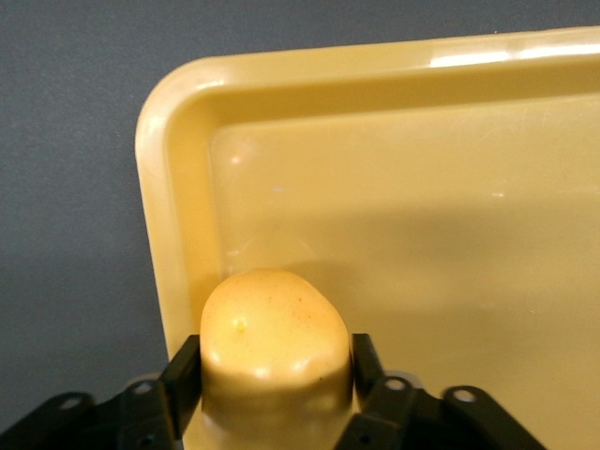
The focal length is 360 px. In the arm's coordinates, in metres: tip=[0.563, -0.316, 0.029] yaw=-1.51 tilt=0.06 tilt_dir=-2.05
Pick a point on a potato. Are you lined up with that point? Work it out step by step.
Potato: at (273, 328)
Spot straight below the gripper: (280, 366)
Error right in the picture ≈ -0.001 m
Error up in the picture ≈ 0.027 m
Picture right, in the arm's axes = (cos(yaw), sin(yaw)) = (cos(-1.51), sin(-1.51)) = (0.061, -0.998)
Picture up, in the arm's axes = (-sin(yaw), cos(yaw)) = (0.998, 0.061)
Move = error right * picture right + error up * picture up = -0.001 * (0.061, -0.998) + 0.027 * (0.998, 0.061) = (0.027, 0.003) m
Target = tip + move = (0.563, -0.316) + (0.027, 0.003) = (0.590, -0.313) m
Length of the move = sqrt(0.027^2 + 0.003^2) = 0.027 m
Lined up (within 0.02 m)? 0.027 >= 0.02, so no
